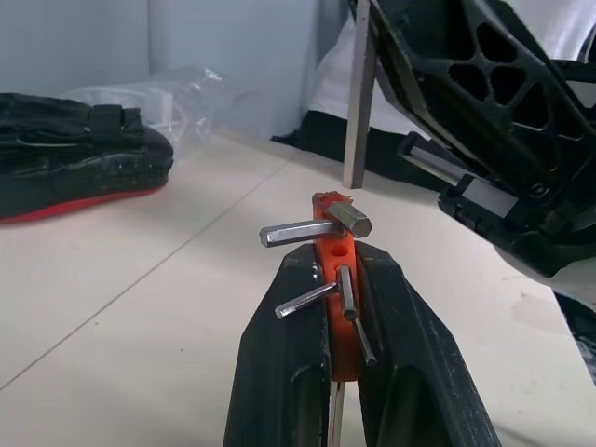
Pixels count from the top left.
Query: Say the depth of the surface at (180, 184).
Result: The surface at (180, 184) lies at roughly 18.5 in from the camera.
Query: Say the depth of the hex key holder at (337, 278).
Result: The hex key holder at (337, 278) lies at roughly 3.0 in from the camera.
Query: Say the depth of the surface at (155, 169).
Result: The surface at (155, 169) lies at roughly 16.7 in from the camera.
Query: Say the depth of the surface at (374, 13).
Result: The surface at (374, 13) lies at roughly 2.8 in from the camera.
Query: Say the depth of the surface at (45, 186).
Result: The surface at (45, 186) lies at roughly 13.2 in from the camera.
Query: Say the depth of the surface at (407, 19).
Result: The surface at (407, 19) lies at roughly 2.8 in from the camera.
